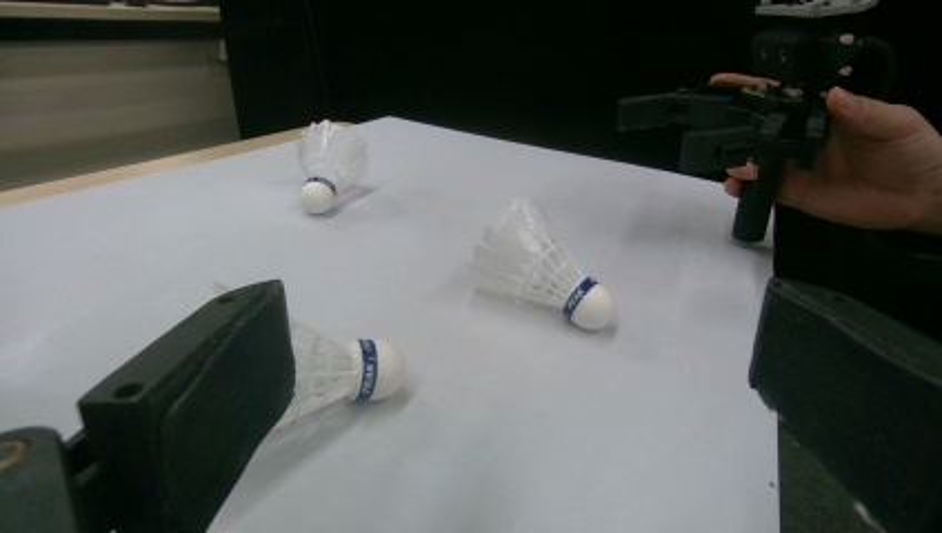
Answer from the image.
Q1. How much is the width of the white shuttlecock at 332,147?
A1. 5.1 centimeters.

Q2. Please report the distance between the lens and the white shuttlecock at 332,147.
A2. 39.6 centimeters.

